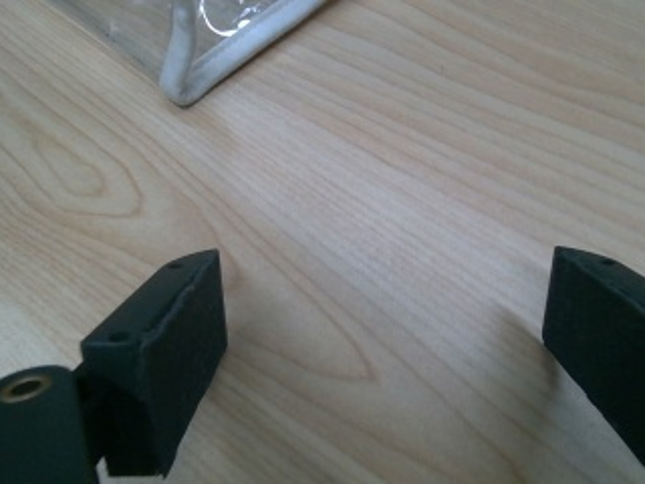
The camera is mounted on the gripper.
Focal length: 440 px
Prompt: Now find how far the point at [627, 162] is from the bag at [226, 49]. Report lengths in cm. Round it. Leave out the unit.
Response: 13

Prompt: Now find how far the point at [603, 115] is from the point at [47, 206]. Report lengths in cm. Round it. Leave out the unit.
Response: 17

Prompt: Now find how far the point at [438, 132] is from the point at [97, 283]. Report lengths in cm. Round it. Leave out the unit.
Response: 11

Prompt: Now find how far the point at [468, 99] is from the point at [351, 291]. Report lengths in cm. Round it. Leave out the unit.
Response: 8

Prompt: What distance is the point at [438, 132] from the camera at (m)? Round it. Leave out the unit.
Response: 0.14

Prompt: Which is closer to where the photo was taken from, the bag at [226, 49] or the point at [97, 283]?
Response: point at [97, 283]

